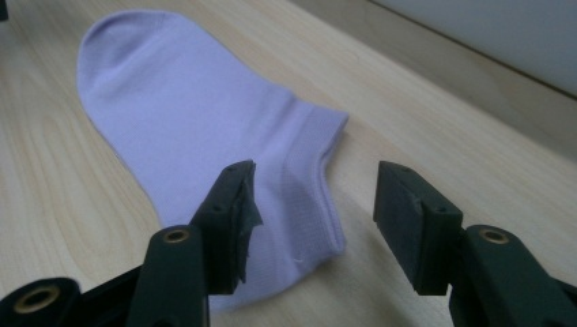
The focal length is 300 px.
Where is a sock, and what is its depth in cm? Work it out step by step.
Location: (187, 113)
Endpoints: (142, 187), (291, 91)
Size in pixels = √((291 − 142)² + (187 − 91)²) = 177 px
Physical size ≈ 8.7 cm
Depth = focal length × physical size ÷ size in pixels = 300 × 8.7 ÷ 177 = 14.7 cm
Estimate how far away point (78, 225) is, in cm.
14.1
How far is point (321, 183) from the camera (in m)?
0.109
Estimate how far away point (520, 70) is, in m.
0.142
